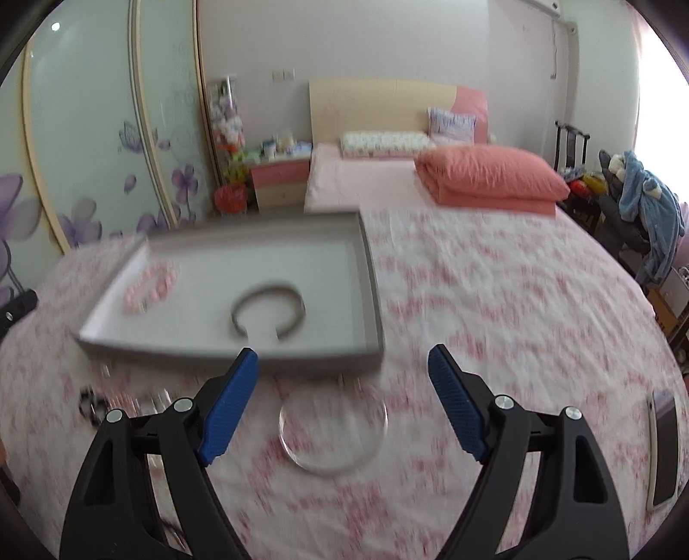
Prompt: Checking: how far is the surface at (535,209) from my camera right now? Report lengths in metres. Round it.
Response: 0.97 m

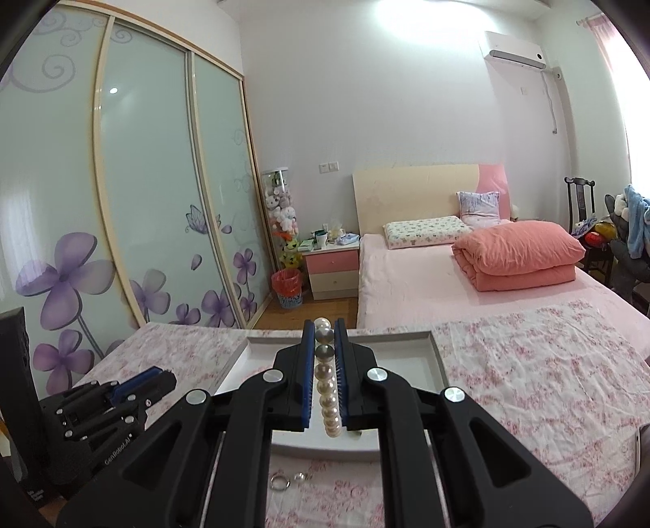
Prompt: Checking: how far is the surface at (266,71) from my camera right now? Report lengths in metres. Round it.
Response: 1.86 m

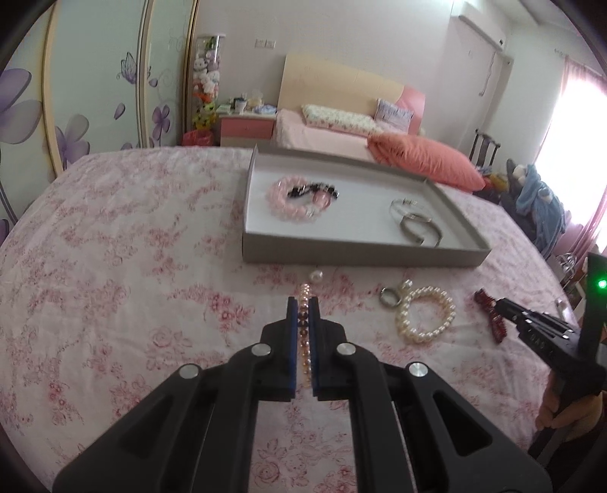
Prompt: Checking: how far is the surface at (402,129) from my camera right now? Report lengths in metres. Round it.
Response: 1.91 m

